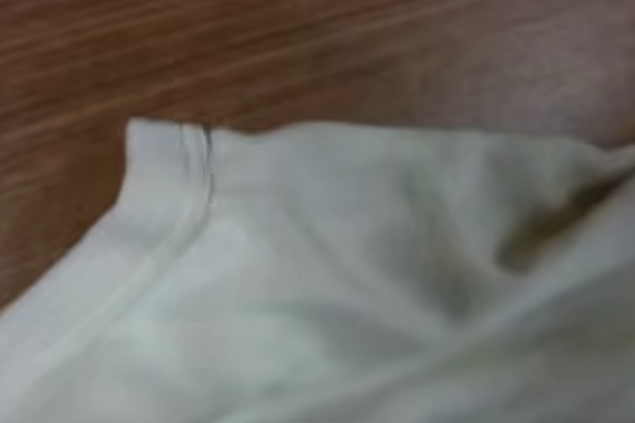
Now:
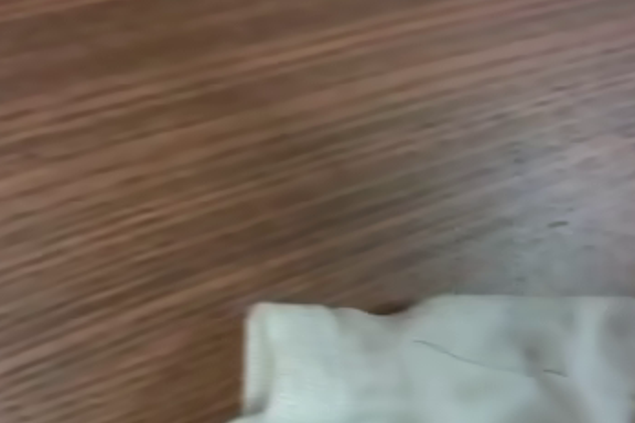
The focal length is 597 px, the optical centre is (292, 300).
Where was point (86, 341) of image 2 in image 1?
out of view
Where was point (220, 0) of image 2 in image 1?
out of view
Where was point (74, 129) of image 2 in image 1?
out of view
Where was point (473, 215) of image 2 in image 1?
[357, 51]
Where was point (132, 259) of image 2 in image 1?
[11, 81]
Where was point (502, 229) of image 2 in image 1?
[387, 67]
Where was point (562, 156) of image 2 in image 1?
out of view
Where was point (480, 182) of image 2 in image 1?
[366, 18]
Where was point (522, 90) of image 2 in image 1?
out of view
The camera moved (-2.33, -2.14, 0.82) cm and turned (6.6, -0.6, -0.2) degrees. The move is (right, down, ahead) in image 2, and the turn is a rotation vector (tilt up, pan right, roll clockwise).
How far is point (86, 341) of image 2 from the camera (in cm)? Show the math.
Same point in image 1: out of view, so can't triangulate
Estimated depth ≈ 10.8 cm
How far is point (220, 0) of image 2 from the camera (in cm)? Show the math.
Same point in image 1: out of view, so can't triangulate
Estimated depth ≈ 11.8 cm
